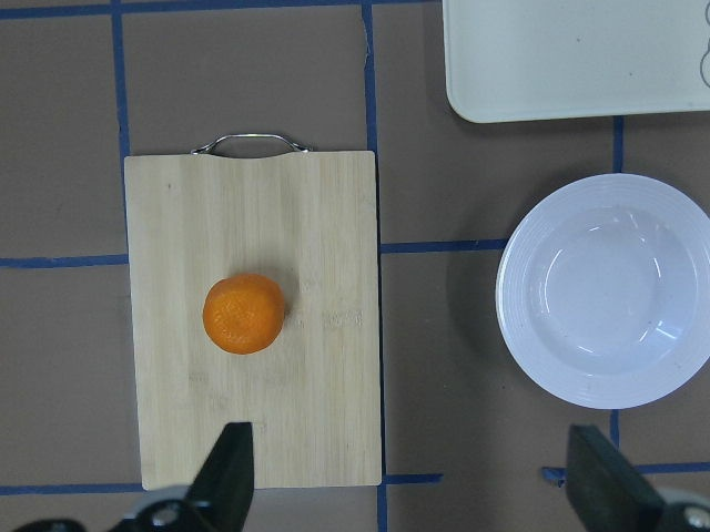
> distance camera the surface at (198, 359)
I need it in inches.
It's 20.5 in away.
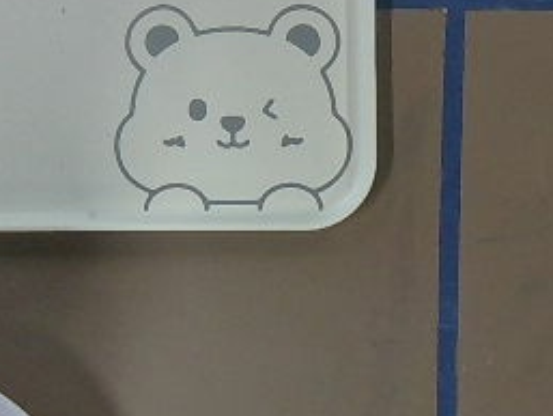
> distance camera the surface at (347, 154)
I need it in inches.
It's 19.8 in away.
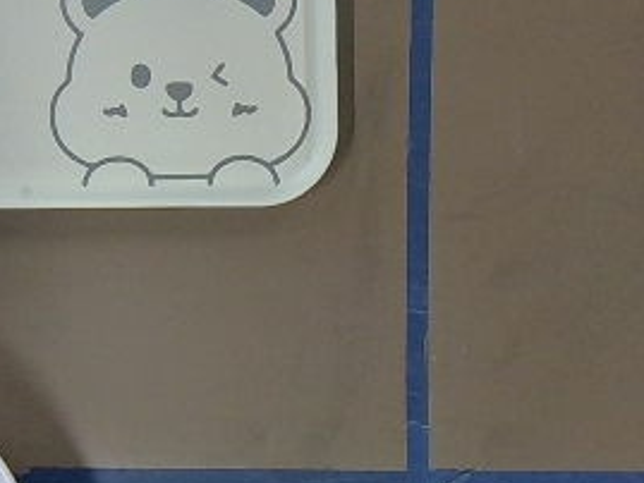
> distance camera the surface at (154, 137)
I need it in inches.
It's 20.2 in away.
